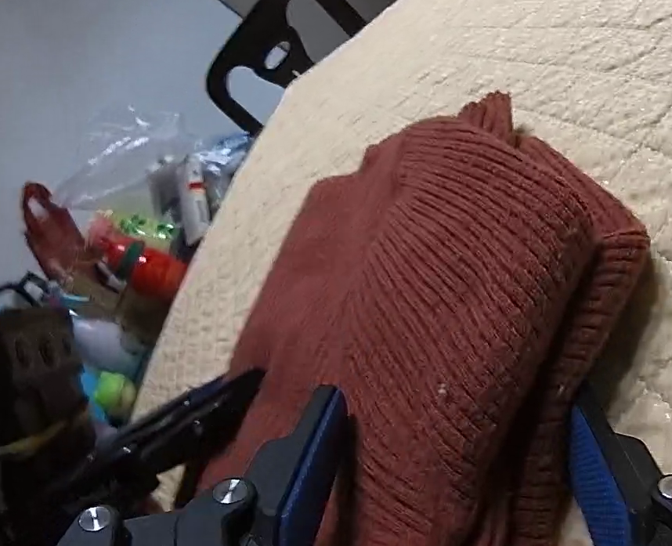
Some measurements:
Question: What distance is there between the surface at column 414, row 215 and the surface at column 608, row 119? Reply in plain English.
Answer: I get 89 millimeters.

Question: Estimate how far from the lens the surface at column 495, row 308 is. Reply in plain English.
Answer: The surface at column 495, row 308 sits about 107 millimeters away.

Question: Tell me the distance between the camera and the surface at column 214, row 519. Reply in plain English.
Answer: Close to 75 millimeters.

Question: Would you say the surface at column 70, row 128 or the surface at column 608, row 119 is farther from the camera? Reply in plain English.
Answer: The surface at column 70, row 128 lies farther out.

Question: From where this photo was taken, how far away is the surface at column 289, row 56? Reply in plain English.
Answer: About 994 millimeters from the camera.

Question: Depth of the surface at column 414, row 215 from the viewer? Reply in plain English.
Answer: It's about 151 millimeters away.

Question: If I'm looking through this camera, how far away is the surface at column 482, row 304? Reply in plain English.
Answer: The surface at column 482, row 304 sits about 110 millimeters away.

